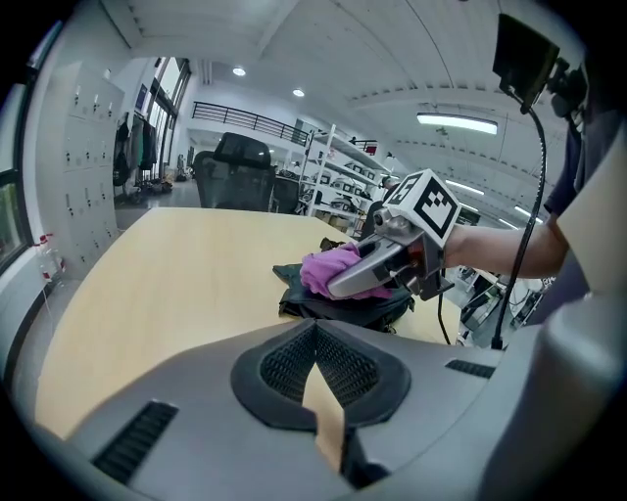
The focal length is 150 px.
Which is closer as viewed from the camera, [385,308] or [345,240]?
[385,308]

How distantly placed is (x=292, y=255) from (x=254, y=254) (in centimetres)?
11.9

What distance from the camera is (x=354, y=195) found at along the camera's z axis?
2.739 m

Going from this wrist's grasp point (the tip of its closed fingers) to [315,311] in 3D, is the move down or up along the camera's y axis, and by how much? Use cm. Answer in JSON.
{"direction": "down", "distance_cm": 5.1}

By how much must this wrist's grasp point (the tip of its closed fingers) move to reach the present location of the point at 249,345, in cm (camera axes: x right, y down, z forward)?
(-4.2, -0.1, -4.2)

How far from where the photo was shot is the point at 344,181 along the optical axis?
8.602ft

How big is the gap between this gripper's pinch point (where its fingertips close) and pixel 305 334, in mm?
24

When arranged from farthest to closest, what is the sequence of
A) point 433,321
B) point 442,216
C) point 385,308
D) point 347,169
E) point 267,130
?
point 267,130 → point 347,169 → point 433,321 → point 385,308 → point 442,216

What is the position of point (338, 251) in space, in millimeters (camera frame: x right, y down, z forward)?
(37, 5, 211)

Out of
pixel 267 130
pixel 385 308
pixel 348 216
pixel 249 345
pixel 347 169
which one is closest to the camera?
pixel 249 345

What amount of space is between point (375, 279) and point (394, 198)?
0.387ft

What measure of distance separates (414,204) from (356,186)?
9.999 feet

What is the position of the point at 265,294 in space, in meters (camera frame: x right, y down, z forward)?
(-0.097, 0.094, 0.292)

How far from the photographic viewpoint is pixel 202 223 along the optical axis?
50.1 centimetres

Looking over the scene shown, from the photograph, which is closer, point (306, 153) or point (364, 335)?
point (364, 335)

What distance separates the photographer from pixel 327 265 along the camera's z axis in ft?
0.615

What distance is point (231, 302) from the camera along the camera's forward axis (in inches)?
9.63

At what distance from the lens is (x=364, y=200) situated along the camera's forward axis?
9.560 ft

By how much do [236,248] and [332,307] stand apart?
1.105 feet

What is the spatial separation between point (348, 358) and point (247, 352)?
0.178ft

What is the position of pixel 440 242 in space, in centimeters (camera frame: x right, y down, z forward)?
(13.8, -0.7, 13.1)

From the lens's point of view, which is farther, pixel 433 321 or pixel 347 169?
pixel 347 169

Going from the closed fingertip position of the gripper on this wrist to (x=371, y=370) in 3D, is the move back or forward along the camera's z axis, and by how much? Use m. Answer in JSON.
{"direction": "back", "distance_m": 0.054}

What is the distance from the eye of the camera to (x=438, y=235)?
0.428ft

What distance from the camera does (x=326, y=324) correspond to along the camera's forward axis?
9.7cm

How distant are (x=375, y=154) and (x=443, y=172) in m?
2.455

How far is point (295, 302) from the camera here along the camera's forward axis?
24.7 centimetres
